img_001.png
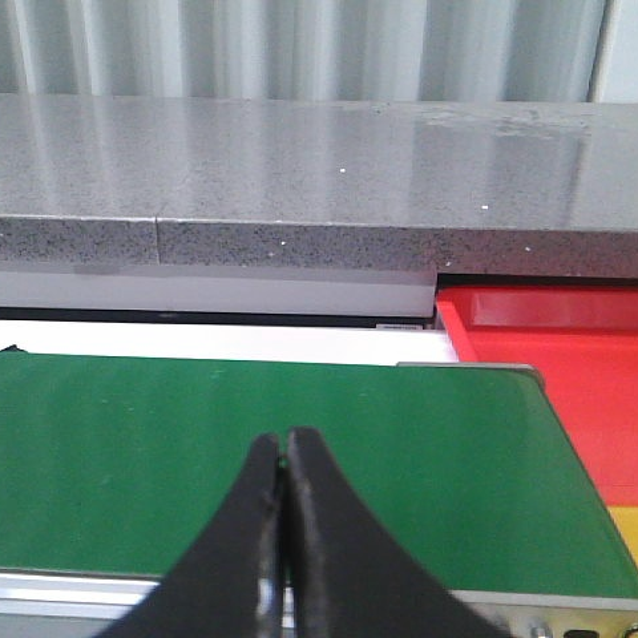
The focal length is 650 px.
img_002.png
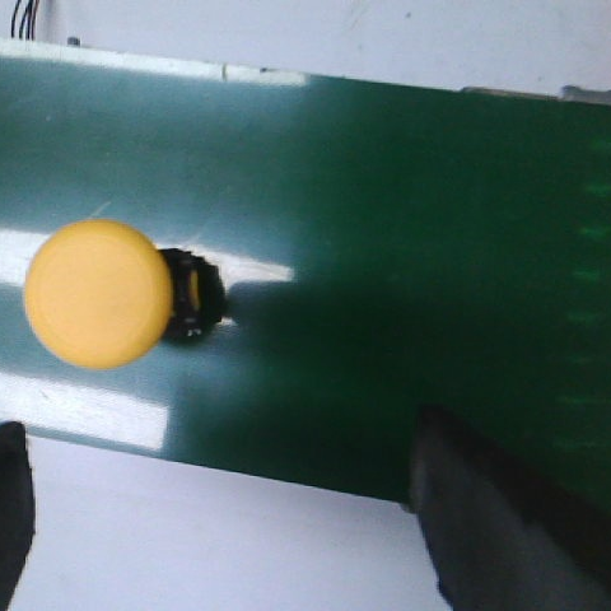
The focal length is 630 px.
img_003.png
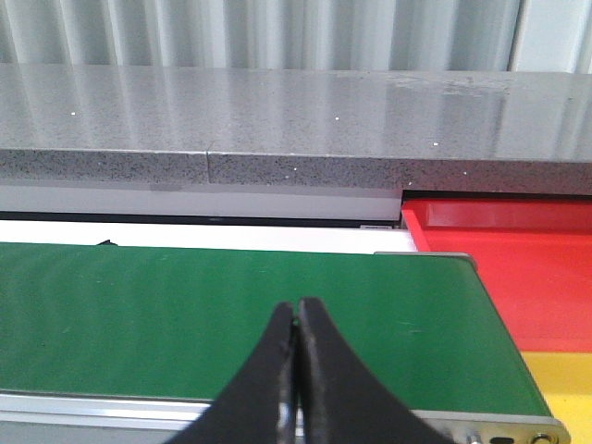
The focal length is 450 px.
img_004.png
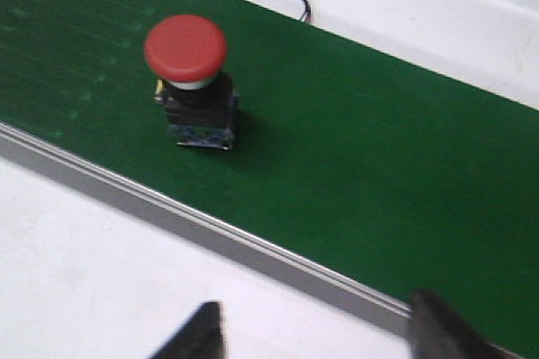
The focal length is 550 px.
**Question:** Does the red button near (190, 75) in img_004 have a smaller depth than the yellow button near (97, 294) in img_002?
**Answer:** nope

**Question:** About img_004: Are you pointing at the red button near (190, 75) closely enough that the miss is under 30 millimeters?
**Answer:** nope

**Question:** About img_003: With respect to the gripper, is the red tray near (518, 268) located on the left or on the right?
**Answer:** right

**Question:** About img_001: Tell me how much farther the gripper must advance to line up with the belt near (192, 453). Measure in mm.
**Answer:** 153

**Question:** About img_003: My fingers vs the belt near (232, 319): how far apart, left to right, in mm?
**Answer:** left by 43

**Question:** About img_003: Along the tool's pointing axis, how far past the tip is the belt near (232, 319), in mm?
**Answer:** 149

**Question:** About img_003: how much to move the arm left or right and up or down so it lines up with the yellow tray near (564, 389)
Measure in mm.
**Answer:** right by 186; down by 159

